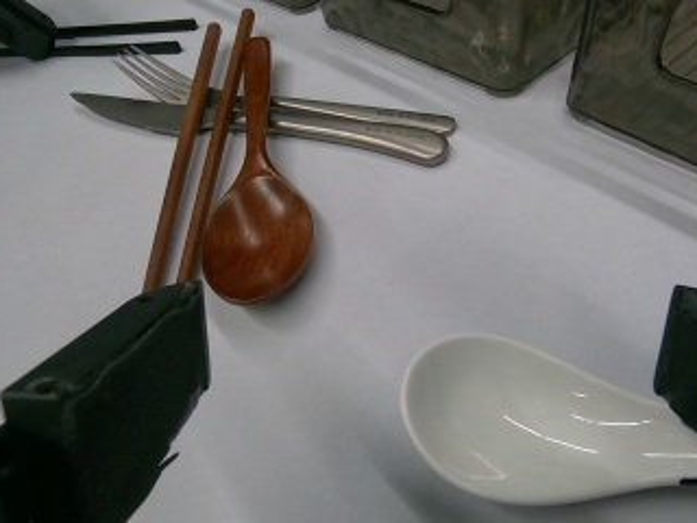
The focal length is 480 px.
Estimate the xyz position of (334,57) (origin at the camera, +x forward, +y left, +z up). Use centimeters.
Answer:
(27.5, 0.8, 11.8)

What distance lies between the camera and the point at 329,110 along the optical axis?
23.4 centimetres

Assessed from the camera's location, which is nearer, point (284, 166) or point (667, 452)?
point (667, 452)

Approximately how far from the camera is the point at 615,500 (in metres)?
0.11

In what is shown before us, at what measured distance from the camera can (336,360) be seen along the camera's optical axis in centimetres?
15.2

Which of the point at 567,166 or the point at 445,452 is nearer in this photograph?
the point at 445,452

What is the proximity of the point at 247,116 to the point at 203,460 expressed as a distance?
6.11 inches

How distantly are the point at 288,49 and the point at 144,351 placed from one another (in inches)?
10.48

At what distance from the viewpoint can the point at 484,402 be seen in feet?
0.41

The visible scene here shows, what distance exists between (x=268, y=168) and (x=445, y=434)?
0.429 ft

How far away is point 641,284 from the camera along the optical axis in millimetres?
146

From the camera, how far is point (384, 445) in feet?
0.43

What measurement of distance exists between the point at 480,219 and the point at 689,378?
0.11 meters

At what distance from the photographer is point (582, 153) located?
0.614 feet

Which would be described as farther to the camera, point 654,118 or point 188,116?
point 188,116

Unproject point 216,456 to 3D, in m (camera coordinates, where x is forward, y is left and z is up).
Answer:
(0.139, 0.038, -0.056)

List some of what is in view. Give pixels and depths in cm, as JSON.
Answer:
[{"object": "white ceramic soup spoon", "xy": [541, 426], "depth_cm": 12.0}, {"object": "metal fork", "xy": [279, 105], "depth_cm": 24.4}, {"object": "knife", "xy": [129, 112], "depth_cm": 26.9}, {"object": "wooden spoon", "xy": [258, 229], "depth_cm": 17.6}]

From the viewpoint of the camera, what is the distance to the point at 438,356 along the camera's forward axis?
4.90 inches
